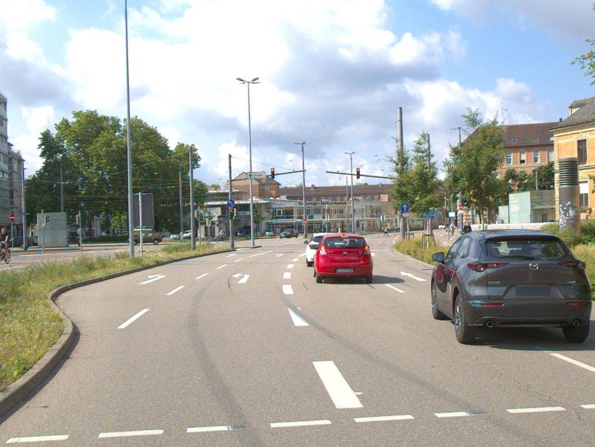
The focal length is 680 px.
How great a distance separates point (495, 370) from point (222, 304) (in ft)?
26.6

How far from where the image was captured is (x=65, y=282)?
63.7 ft

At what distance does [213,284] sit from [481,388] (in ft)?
47.9

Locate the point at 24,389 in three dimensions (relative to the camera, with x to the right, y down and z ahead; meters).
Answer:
(-2.57, 1.49, 6.58)

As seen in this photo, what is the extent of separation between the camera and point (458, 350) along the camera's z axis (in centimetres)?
873

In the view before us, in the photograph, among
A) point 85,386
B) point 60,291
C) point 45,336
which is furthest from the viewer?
point 60,291

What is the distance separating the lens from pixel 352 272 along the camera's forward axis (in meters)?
20.0

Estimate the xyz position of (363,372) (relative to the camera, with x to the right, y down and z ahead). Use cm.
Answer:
(74, 156, 749)

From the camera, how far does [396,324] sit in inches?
445

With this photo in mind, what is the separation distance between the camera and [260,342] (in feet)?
31.4

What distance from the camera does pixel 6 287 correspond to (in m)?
16.8

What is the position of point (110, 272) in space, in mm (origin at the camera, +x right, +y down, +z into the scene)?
(-6542, 1644, 24345)

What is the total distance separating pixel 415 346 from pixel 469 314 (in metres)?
0.88

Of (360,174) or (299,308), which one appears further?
(360,174)

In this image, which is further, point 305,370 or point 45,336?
point 45,336

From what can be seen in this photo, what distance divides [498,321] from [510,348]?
0.37 meters

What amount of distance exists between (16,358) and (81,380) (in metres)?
0.84

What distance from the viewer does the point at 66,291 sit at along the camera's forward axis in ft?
60.2

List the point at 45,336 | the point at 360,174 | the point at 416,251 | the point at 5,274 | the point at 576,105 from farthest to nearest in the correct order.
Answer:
the point at 576,105 > the point at 360,174 > the point at 416,251 > the point at 5,274 > the point at 45,336

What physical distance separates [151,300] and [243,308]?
3.12m

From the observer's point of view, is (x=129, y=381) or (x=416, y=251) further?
(x=416, y=251)

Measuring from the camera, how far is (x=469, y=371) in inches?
290

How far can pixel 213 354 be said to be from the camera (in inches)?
342
